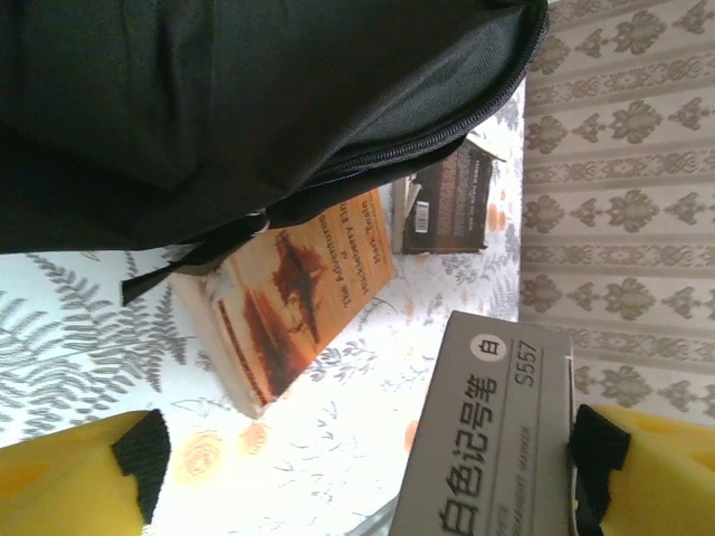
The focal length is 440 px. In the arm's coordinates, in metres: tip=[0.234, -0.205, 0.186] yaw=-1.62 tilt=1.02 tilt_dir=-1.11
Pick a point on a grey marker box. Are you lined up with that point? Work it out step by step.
Grey marker box: at (487, 474)
Where the gripper would land, going straight down: (57, 345)
Offset right in the picture ≈ 0.011 m
Offset up in the picture ≈ -0.009 m
Picture right, in the arm's axes = (cos(yaw), sin(yaw)) = (cos(-1.62), sin(-1.62)) = (-0.049, -0.999)
Picture up, in the arm's axes = (-sin(yaw), cos(yaw)) = (0.999, -0.049)
Move = offset right × picture right + offset up × picture up = 0.011 × (-0.049, -0.999) + (-0.009) × (0.999, -0.049) = (-0.010, -0.011) m
New position = tip + move = (0.234, -0.205) + (-0.010, -0.011) = (0.224, -0.216) m
Length of the move = √((-0.010)² + (-0.011)²) = 0.015 m
Lined up (within 0.02 m)? 0.015 < 0.02, so yes
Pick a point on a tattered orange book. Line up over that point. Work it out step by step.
Tattered orange book: at (286, 293)
Where the gripper would land, going straight down: (57, 345)
Offset right in the picture ≈ 0.119 m
Offset up in the picture ≈ 0.016 m
Picture right, in the arm's axes = (cos(yaw), sin(yaw)) = (cos(-1.62), sin(-1.62)) = (-0.049, -0.999)
Picture up, in the arm's axes = (-sin(yaw), cos(yaw)) = (0.999, -0.049)
Move = offset right × picture right + offset up × picture up = 0.119 × (-0.049, -0.999) + 0.016 × (0.999, -0.049) = (0.010, -0.120) m
New position = tip + move = (0.234, -0.205) + (0.010, -0.120) = (0.244, -0.325) m
Length of the move = √(0.010² + (-0.120)²) = 0.120 m
Lined up to begin with (within 0.02 m)? 0.120 ≥ 0.02, so no
